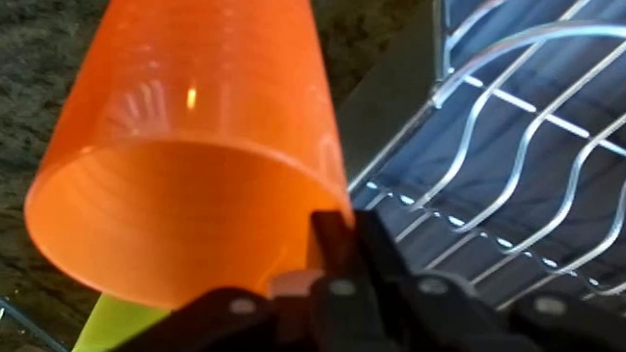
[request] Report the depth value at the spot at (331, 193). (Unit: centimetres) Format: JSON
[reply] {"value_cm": 15.5}
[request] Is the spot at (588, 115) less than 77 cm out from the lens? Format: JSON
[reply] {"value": true}
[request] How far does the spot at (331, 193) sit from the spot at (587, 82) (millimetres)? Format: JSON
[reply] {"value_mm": 227}
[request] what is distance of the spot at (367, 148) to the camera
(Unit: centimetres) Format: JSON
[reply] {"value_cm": 29.8}
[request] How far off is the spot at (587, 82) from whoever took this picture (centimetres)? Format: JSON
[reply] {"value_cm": 34.2}
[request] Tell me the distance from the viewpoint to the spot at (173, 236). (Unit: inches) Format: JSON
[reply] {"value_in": 7.8}
